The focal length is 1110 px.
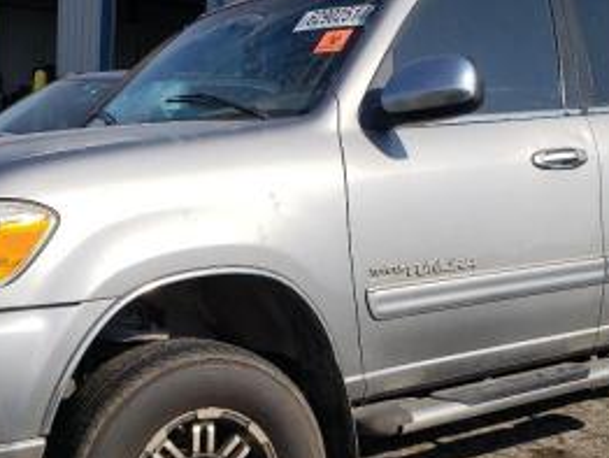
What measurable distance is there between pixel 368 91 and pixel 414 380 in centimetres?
91

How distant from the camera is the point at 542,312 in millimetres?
3789

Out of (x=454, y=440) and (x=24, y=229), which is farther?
(x=454, y=440)

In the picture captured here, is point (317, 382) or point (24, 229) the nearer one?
point (24, 229)

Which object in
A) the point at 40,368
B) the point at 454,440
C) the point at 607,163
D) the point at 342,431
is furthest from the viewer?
the point at 454,440

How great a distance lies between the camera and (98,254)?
281cm

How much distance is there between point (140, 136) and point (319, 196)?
1.78ft

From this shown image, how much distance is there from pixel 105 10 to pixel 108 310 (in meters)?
22.7

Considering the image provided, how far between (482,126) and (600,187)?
0.56 metres

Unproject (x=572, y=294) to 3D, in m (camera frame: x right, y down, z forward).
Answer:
(0.93, 0.23, 3.86)

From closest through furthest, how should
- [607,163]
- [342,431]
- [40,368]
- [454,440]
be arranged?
[40,368]
[342,431]
[607,163]
[454,440]

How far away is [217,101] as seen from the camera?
12.2ft

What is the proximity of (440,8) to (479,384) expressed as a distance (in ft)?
4.14

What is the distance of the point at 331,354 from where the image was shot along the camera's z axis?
128 inches

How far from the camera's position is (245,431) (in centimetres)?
300

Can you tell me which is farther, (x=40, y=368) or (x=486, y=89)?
(x=486, y=89)

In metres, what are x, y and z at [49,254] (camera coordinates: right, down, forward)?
(-0.63, 0.06, 2.75)

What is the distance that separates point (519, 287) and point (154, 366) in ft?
4.55

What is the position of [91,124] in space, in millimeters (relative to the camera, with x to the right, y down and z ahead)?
(-761, -369, 4038)

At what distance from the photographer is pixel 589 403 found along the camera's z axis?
17.3ft

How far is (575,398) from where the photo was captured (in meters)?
5.18

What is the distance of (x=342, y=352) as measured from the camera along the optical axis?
328 cm

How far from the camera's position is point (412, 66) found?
333 centimetres
